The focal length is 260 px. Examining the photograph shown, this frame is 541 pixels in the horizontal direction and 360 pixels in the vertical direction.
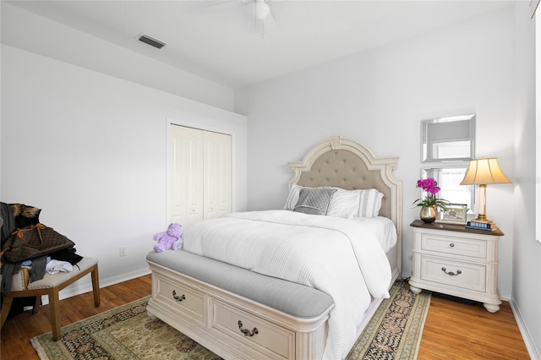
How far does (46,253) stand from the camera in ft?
6.51

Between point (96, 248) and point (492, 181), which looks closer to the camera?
point (492, 181)

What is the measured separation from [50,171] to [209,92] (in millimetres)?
2539

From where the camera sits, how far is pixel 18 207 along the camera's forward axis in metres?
2.12

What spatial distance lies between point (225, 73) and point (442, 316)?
3.94m

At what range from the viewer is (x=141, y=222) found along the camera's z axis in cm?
316

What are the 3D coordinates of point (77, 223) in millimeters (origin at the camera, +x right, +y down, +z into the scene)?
(-1941, 438, 2646)

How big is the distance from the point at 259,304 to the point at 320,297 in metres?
0.33

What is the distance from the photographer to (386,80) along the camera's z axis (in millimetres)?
3154

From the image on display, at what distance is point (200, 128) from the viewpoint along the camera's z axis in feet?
12.4

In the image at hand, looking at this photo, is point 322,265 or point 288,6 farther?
point 288,6

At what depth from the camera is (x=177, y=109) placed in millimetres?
3469

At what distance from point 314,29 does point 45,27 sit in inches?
109

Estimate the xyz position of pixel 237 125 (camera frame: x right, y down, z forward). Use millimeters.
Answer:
(-555, -906, 4375)

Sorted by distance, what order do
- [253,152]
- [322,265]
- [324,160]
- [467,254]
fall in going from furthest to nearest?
[253,152] > [324,160] > [467,254] > [322,265]

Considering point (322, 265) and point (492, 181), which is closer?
point (322, 265)

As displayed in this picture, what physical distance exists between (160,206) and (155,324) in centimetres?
158

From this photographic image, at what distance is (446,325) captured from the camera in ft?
6.65

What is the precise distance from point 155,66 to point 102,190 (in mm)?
1856

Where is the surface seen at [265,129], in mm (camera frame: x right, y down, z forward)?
(-76, -825, 4320)

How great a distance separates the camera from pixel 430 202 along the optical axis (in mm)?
2611

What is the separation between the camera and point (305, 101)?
3852 millimetres

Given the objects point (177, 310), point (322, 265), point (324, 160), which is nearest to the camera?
point (322, 265)
